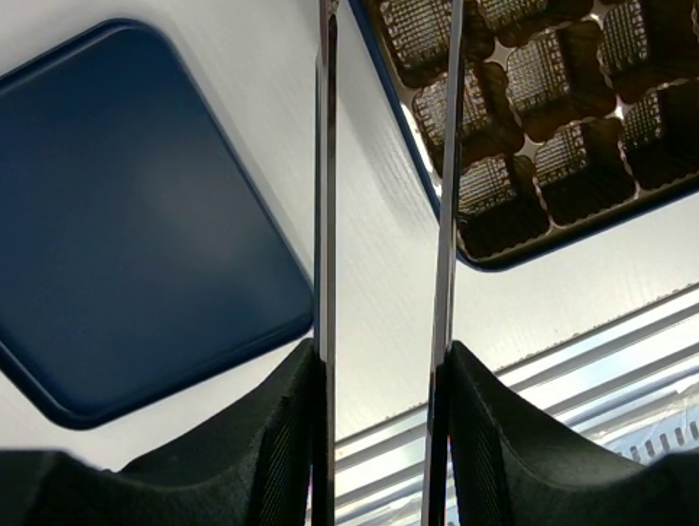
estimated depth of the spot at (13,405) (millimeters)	362
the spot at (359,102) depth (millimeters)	291
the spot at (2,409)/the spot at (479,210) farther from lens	spot at (2,409)
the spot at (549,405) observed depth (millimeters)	369
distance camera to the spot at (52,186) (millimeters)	309
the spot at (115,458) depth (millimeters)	380
